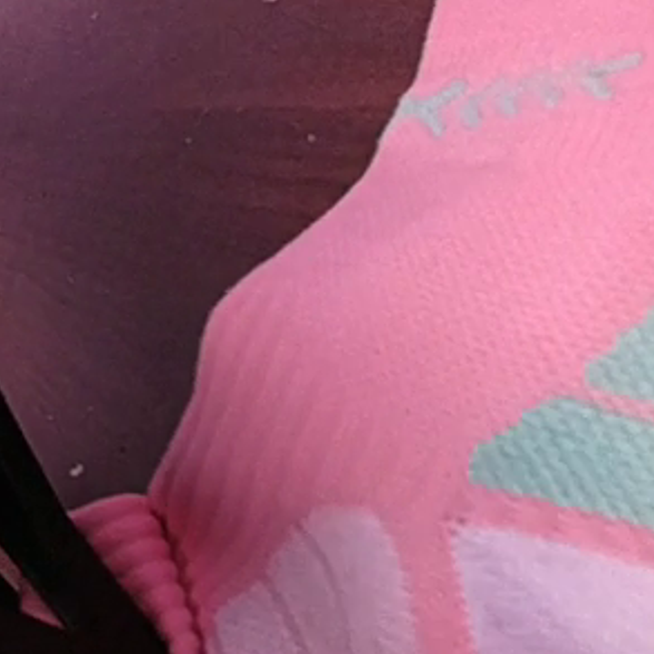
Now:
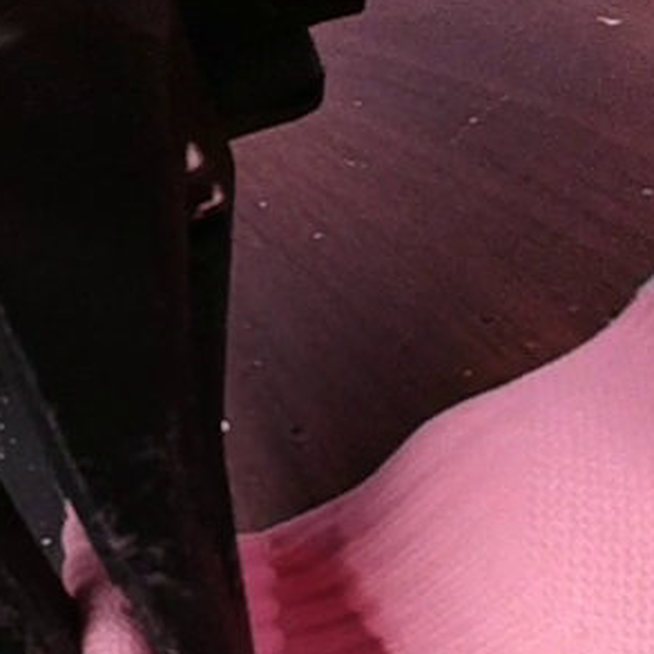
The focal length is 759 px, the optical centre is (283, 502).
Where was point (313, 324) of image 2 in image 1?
[121, 368]
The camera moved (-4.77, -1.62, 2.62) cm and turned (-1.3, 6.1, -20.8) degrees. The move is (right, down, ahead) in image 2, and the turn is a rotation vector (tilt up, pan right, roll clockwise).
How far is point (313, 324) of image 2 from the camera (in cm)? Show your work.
Same point in image 1: (121, 368)
Lens distortion: small
Corrected for the turn = (121, 368) rotated by (1.3, -6.1, 20.8) degrees = (99, 282)
Parallax in x = 99 − 313 = -214 px
Pixels from centre = 99 − 283 = -184 px
Depth = (focal length × move right − pixels from centre × move ahead) ÷ parallax = (759 × (-4.77) − (-184) × 2.62) ÷ (-214) = (-3620.43 − (-482.08)) ÷ (-214) = -3138.35 ÷ (-214) = 14.7 cm
